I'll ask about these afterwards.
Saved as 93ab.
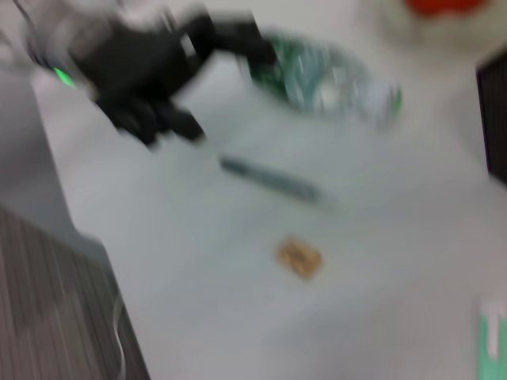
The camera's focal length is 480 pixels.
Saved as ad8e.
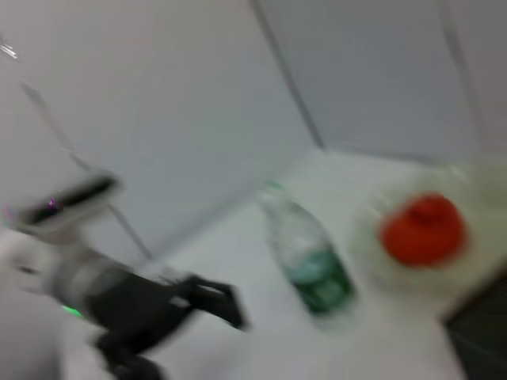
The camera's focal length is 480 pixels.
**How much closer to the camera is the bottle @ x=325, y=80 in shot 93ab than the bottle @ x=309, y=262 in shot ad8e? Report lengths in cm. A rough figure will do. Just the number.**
8

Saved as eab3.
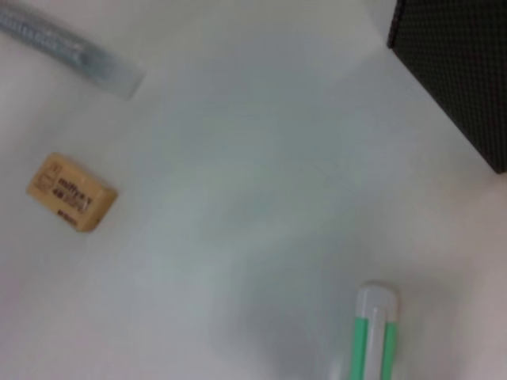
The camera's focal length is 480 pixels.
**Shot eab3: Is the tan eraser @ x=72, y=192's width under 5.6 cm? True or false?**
true

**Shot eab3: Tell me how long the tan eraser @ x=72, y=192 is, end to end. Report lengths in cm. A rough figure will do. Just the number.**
3

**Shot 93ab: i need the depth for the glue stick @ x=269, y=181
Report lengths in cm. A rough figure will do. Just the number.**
42

